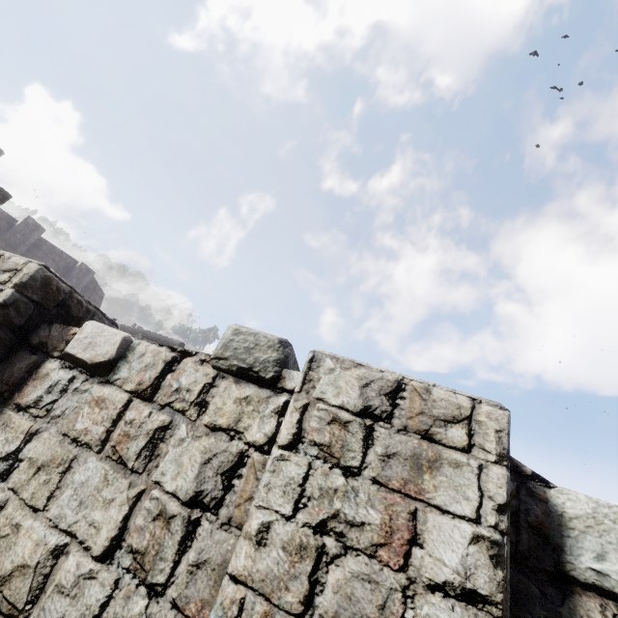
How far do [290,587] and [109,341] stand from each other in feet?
8.17

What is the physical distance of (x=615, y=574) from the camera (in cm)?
166

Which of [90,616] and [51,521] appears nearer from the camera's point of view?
[90,616]

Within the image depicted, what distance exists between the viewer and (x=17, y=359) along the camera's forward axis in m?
3.00

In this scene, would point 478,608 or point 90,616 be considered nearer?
point 478,608

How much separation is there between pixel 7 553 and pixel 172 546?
1166 millimetres

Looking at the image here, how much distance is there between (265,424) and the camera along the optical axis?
2.36m

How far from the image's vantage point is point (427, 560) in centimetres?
151

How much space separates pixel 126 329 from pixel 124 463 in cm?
1521

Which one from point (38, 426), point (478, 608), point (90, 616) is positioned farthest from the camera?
point (38, 426)

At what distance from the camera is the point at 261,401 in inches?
97.0

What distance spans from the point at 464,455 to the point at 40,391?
11.3 feet

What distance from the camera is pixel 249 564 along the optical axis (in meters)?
1.58

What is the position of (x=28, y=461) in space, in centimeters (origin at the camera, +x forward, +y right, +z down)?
(243, -220, 119)

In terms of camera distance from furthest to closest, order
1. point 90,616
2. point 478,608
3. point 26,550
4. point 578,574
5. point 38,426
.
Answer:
point 38,426
point 26,550
point 90,616
point 578,574
point 478,608

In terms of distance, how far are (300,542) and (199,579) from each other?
2.67ft

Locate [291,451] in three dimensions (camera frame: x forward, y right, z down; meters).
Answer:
(1.86, -0.11, 0.86)

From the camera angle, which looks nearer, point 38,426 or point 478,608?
point 478,608

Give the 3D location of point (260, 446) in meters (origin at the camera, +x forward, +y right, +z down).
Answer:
(2.27, -0.36, 1.01)

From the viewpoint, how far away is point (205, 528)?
79.8 inches

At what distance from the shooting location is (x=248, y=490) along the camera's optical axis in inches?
83.6

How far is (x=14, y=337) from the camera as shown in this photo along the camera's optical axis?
3.05 meters

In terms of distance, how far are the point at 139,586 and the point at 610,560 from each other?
2.72 metres
